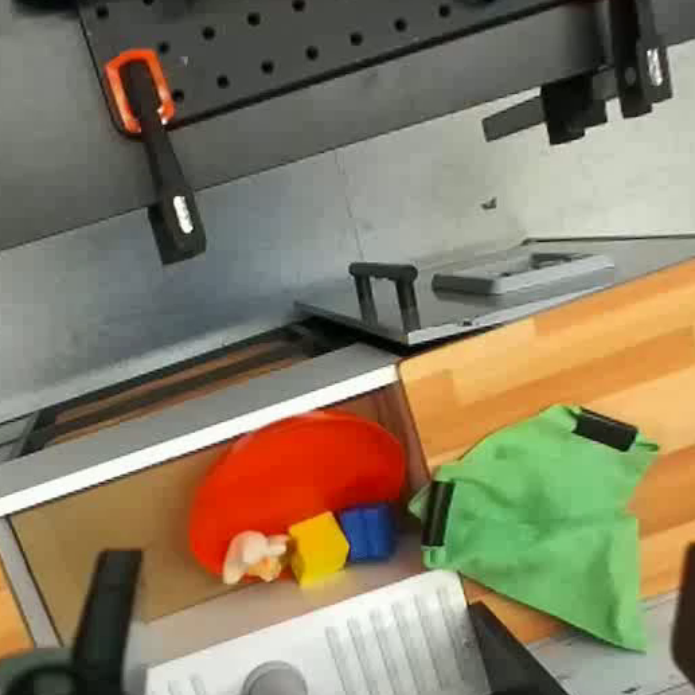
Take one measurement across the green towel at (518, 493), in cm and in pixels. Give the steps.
Physical size ≈ 15.9 cm
Opposite edges: (447, 464), (638, 544)
Size in pixels = √((638 − 447)² + (544 − 464)²) = 207 px
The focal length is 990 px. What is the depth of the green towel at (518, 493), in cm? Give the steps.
Distance from the camera = focal length × physical size ÷ size in pixels = 990 × 15.9 ÷ 207 = 76.0 cm
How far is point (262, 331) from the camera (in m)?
1.324
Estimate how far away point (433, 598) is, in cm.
78.2
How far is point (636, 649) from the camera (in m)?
0.759
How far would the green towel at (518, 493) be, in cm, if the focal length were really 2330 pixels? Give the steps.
Distance from the camera = focal length × physical size ÷ size in pixels = 2330 × 15.9 ÷ 207 = 179.0 cm
